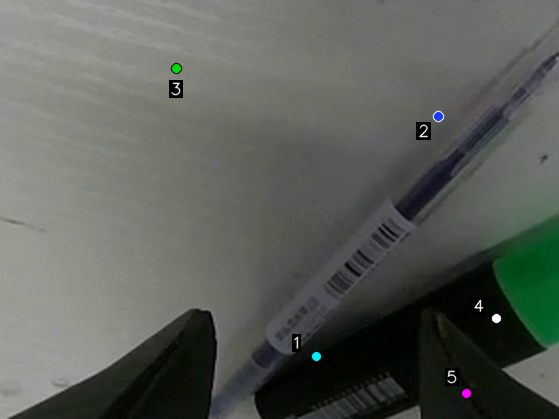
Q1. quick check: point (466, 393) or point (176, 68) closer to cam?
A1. point (466, 393)

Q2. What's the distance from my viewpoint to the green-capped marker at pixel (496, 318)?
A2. 16.4 cm

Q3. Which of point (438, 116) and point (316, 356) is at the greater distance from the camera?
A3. point (316, 356)

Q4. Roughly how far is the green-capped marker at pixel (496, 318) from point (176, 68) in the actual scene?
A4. 9.0 cm

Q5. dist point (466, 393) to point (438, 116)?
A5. 7.5 cm

